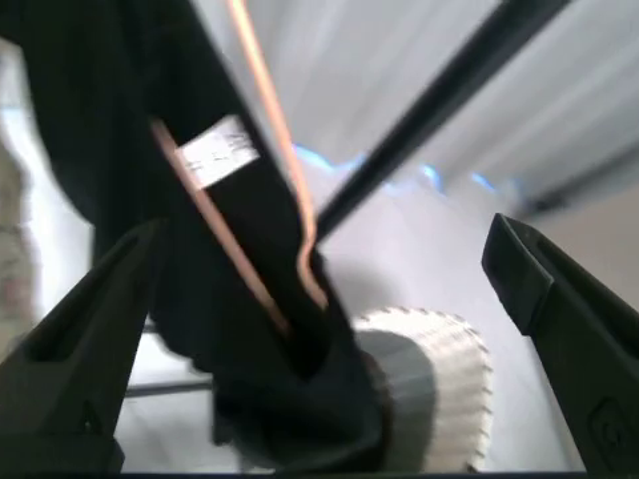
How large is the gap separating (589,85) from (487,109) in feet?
0.77

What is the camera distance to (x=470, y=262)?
56.61 inches

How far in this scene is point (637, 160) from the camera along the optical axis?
4.191 ft

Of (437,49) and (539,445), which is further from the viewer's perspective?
(539,445)

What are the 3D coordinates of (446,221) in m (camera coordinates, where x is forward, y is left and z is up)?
(1.461, -0.421, 0.060)

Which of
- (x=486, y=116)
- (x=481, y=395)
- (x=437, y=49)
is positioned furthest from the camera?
(x=486, y=116)

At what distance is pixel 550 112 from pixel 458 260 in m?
0.50

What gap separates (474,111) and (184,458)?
3.762 feet

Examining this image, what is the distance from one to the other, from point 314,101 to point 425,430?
83.6cm

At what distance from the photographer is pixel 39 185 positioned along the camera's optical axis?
3.403ft

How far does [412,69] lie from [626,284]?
80.1cm

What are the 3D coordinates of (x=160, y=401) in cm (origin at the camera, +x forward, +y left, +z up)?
(97.4, 36.9, -37.5)

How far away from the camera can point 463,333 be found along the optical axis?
832 mm

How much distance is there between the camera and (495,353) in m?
1.35

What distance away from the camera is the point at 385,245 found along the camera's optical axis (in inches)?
52.92

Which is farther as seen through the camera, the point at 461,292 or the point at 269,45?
the point at 461,292

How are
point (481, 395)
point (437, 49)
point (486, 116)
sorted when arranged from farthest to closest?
point (486, 116) > point (437, 49) > point (481, 395)

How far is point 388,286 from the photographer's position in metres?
1.29

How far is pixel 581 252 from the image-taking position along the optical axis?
4.214ft

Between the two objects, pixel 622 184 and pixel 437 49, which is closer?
pixel 437 49

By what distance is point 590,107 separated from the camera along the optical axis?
46.30 inches

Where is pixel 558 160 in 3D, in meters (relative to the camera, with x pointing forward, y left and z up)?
(1.435, -0.774, 0.258)

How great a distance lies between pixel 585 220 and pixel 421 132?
1.24m
